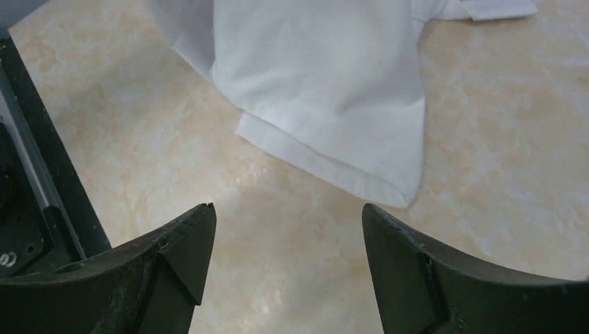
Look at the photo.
Could you check which is nearer to the camera, the point at [147, 81] or the point at [282, 46]?
1: the point at [147, 81] 2: the point at [282, 46]
Answer: 2
How distant is the point at [554, 120] from the point at [41, 139]?
1: 545 mm 2: 345 mm 3: 218 mm
Answer: 1
what is distance of the point at [490, 273] to the camera
1: 143 mm 2: 70 mm
Answer: 2
Find the distance between the point at [112, 303] and the camera.
1: 99 mm 2: 65 mm
Answer: 2
Tell me the distance from the viewpoint to the point at [293, 194].
1: 169 mm 2: 279 mm
Answer: 2
Give the depth of the point at [41, 139] relative to the camera.
1: 361 mm 2: 1415 mm 3: 715 mm 4: 2800 mm
Answer: 1
Estimate the true distance between the point at [112, 303] and the point at [490, 273].
1: 13 mm 2: 24 mm 3: 86 mm 4: 46 mm
Answer: 3
I'd like the distance from the camera to the point at [554, 120].
1: 405 mm 2: 259 mm
Answer: 2
